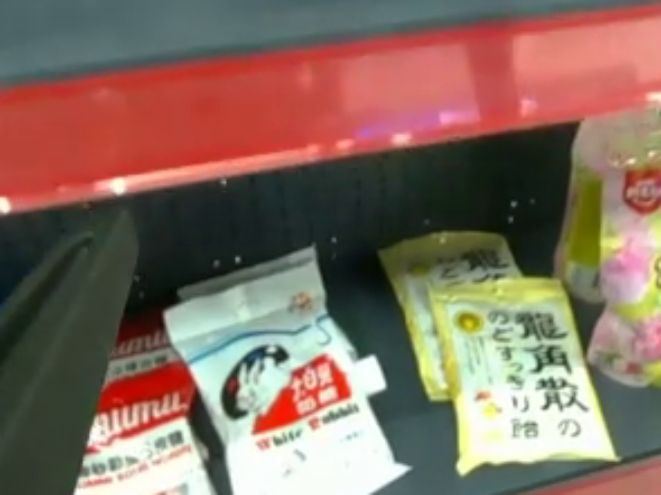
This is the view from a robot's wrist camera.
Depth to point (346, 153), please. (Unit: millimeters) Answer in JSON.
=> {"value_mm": 271}
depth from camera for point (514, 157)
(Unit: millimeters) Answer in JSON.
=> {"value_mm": 726}
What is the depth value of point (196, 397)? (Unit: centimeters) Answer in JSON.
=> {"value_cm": 61.5}
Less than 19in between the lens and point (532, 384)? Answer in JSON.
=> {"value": false}
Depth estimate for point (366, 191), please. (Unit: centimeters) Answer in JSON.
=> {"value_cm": 70.6}
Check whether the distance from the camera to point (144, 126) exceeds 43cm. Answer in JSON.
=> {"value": false}
